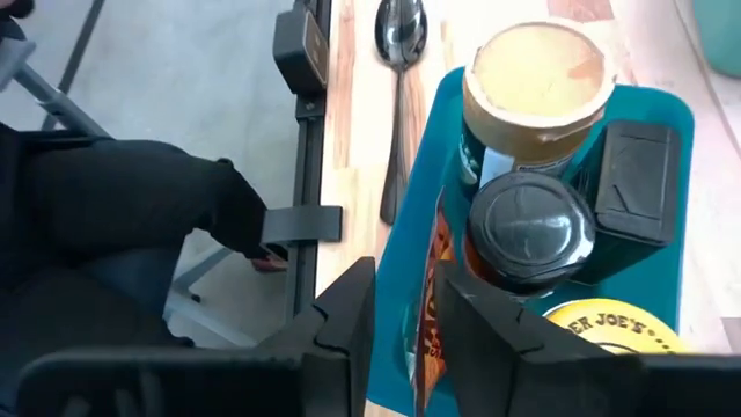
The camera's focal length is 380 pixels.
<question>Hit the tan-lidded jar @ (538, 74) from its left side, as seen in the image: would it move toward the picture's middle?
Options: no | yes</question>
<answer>no</answer>
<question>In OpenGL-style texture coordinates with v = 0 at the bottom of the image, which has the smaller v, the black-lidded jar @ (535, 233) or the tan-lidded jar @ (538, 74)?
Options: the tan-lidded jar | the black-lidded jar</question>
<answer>the black-lidded jar</answer>
